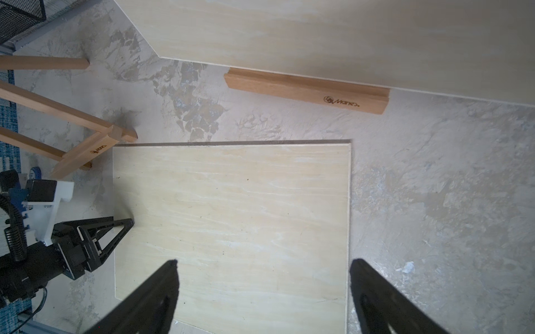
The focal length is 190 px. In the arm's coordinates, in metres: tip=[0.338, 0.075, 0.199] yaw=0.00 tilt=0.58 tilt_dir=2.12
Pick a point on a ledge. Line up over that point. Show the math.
Ledge: at (307, 91)
Spot straight below the gripper: (306, 207)
Offset right in the picture: about 0.006 m
Offset up in the picture: about 0.132 m
Picture right, in the arm's axes = (cos(yaw), sin(yaw)) = (cos(0.00), sin(0.00)) = (1.000, 0.000)
Picture up, in the arm's axes = (-sin(yaw), cos(yaw)) = (0.000, 1.000)
Move = offset right * picture right + offset up * picture up = 0.006 * (1.000, 0.000) + 0.132 * (0.000, 1.000) = (0.006, 0.132) m
Goal = tip + move = (0.338, 0.075) + (0.006, 0.132) = (0.344, 0.207) m
Distance to move = sqrt(0.006^2 + 0.132^2) = 0.132 m
Lined up before moving (within 0.02 m)? 0.132 >= 0.02, so no
